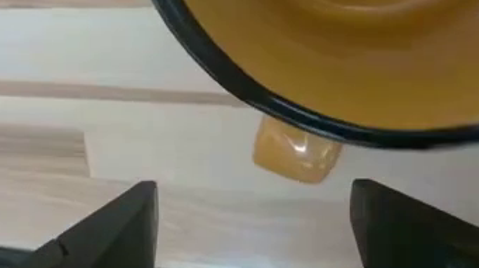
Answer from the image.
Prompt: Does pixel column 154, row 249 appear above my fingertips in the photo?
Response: No.

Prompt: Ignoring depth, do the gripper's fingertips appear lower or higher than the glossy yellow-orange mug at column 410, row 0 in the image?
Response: In the image, the gripper's fingertips appear lower than the glossy yellow-orange mug at column 410, row 0.

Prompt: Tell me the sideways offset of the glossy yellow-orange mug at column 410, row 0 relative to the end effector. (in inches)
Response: 2.5 in to the right or so.

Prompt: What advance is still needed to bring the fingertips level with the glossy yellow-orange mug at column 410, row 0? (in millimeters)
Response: It's 78 mm.

